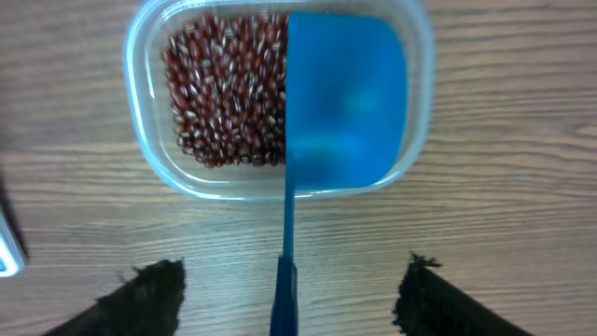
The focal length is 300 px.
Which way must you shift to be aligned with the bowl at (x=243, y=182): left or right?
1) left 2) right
1
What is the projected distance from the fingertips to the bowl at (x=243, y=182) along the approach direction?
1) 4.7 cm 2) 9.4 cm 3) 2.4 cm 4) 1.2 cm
2
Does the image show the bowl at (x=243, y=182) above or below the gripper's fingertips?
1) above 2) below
1
